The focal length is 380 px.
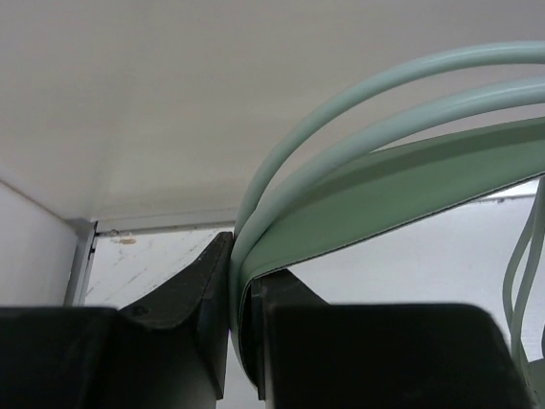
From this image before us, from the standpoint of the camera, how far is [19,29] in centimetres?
30.4

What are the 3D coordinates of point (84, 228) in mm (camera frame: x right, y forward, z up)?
(-334, 656, -43)

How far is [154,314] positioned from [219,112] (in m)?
0.348

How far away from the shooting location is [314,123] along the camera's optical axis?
0.127m

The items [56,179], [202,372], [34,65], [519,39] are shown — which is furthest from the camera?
[56,179]

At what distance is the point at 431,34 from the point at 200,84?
0.686 feet

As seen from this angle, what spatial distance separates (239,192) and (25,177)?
309 millimetres

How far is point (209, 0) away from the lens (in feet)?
0.924

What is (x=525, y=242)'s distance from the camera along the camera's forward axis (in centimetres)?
46.5

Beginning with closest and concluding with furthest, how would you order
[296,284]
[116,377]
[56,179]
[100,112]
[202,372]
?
[116,377] → [202,372] → [296,284] → [100,112] → [56,179]

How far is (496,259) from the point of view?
18.40 inches

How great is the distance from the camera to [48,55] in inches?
12.89

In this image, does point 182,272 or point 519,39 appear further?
point 519,39

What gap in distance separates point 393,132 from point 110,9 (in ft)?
0.935

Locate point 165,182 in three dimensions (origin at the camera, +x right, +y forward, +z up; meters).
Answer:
(-0.154, 0.533, 0.032)

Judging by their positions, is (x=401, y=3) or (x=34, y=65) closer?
(x=401, y=3)

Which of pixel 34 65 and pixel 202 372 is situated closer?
pixel 202 372

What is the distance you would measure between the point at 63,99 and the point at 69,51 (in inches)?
2.83

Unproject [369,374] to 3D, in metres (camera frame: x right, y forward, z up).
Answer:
(0.008, 0.031, -0.014)

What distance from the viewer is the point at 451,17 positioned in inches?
11.57

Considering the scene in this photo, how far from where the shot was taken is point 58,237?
0.650 meters

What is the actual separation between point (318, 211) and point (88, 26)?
0.297 metres

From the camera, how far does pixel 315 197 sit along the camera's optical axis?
10.6 centimetres
